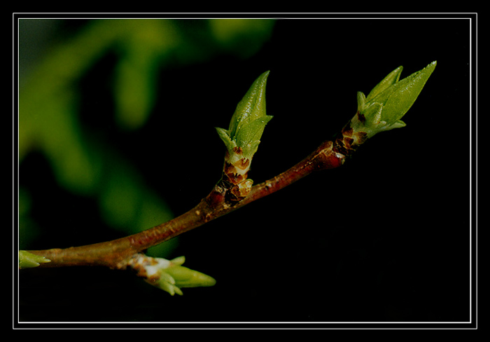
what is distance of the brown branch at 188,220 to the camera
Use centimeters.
11.7 centimeters
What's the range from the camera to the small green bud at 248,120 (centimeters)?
11.3 centimeters
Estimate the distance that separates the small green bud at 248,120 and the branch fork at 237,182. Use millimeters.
11 millimeters
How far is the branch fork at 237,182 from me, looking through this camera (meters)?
0.113 meters
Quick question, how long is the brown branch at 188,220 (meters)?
0.058 meters
